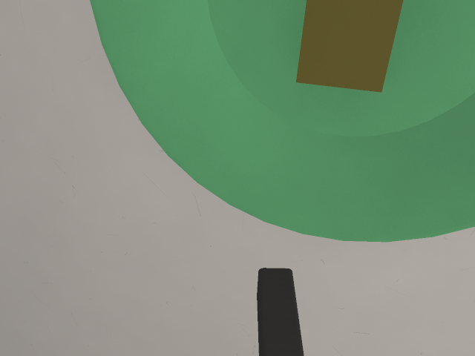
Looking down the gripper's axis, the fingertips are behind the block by eight centimetres.
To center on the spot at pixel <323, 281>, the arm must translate right.
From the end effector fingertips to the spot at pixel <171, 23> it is thirteen centimetres.
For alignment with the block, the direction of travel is right.
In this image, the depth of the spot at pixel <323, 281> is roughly twenty-four centimetres.
